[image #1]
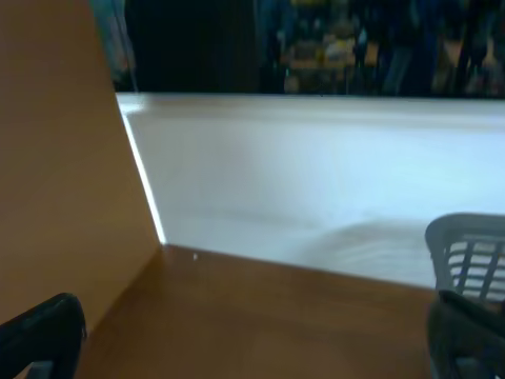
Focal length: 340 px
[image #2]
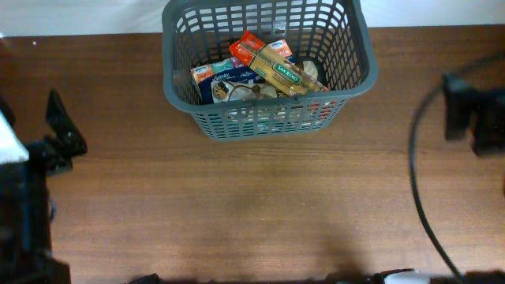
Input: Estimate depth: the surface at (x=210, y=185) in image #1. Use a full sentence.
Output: In camera coordinates, the surface at (x=210, y=185) in image #1 has a depth of 77.6 cm.
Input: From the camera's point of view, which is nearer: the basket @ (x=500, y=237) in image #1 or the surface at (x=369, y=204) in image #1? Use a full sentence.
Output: Of the two, the basket @ (x=500, y=237) in image #1 and the surface at (x=369, y=204) in image #1, the one nearest the camera is the basket @ (x=500, y=237) in image #1.
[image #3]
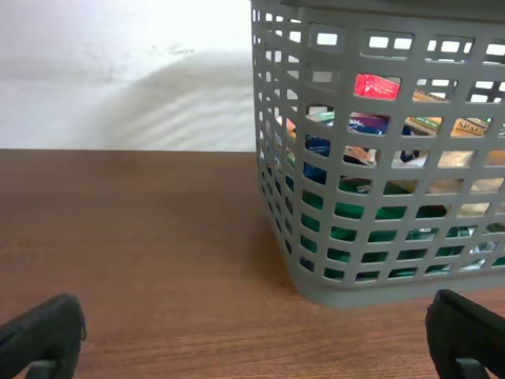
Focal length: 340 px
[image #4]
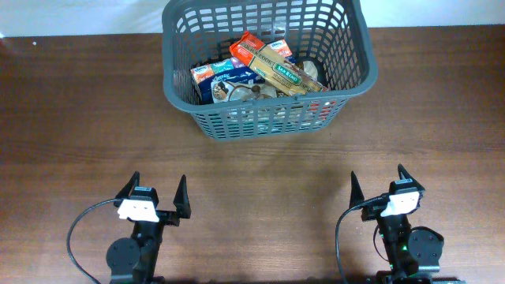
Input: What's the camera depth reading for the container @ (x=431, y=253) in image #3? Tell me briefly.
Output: The depth of the container @ (x=431, y=253) in image #3 is 28.5 cm.
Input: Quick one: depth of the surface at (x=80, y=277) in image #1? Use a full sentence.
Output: In camera coordinates, the surface at (x=80, y=277) in image #1 has a depth of 66.9 cm.
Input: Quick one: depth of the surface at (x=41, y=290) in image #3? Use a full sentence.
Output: The surface at (x=41, y=290) in image #3 appears at a camera distance of 32.6 cm.
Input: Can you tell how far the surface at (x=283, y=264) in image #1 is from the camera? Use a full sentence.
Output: Looking through the camera, the surface at (x=283, y=264) in image #1 is about 82.2 cm away.
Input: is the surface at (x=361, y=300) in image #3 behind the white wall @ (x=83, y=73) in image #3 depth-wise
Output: no
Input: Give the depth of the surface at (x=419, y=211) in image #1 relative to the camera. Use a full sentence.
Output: The surface at (x=419, y=211) in image #1 sits 63.7 cm from the camera.
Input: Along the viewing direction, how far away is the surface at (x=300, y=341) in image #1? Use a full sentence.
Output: The surface at (x=300, y=341) in image #1 is at a depth of 64.1 cm.
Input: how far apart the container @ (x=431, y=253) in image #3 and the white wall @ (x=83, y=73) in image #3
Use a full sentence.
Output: The actual distance between the container @ (x=431, y=253) in image #3 and the white wall @ (x=83, y=73) in image #3 is close to 55.0 cm.
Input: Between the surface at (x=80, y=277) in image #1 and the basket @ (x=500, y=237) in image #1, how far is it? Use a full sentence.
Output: Taking depth into account, the basket @ (x=500, y=237) in image #1 and the surface at (x=80, y=277) in image #1 are 71.9 cm apart.
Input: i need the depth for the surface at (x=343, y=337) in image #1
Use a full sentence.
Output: As far as I can tell, the surface at (x=343, y=337) in image #1 is 64.0 cm from the camera.
